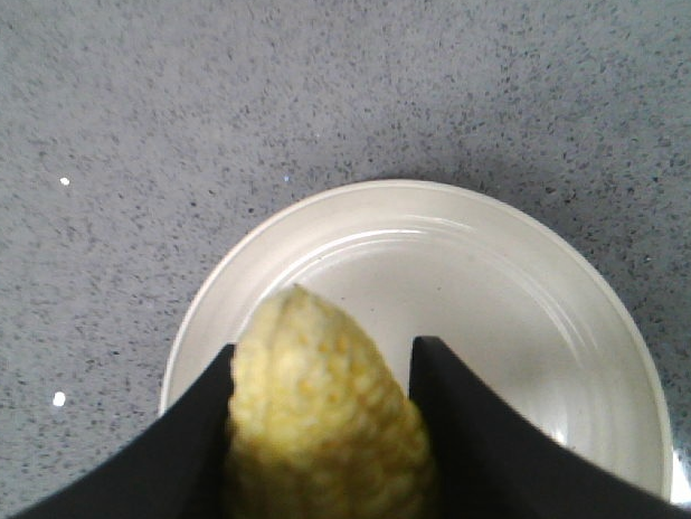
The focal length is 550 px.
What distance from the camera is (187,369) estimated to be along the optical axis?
0.253 metres

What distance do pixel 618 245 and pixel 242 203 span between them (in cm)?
17.7

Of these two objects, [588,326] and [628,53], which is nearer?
[588,326]

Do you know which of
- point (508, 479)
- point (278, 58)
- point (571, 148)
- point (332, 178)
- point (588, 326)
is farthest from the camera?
point (278, 58)

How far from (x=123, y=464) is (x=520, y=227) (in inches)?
7.31

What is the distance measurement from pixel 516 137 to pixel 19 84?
298 millimetres

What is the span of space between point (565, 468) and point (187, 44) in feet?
1.005

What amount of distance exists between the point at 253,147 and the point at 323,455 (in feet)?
0.742

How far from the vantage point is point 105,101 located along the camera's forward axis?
320 mm

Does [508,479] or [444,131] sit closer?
[508,479]

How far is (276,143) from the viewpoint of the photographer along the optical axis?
28.5 centimetres

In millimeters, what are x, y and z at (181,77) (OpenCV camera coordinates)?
(-93, -103, 309)

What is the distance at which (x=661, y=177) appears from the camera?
0.239m

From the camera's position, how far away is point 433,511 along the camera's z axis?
0.096m

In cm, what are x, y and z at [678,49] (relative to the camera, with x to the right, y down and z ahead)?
(14.6, -9.2, 24.6)

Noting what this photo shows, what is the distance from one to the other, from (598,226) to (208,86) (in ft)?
0.693

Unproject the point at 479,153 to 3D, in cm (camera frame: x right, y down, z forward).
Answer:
(6.2, -4.9, 25.7)

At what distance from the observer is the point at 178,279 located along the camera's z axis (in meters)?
0.288

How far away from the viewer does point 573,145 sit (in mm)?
249

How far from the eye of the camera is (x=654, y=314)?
23.1cm

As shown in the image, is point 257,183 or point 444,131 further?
point 257,183

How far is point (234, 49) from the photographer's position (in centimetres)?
30.3

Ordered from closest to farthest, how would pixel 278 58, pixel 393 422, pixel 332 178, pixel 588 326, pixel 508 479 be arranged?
pixel 508 479
pixel 393 422
pixel 588 326
pixel 332 178
pixel 278 58
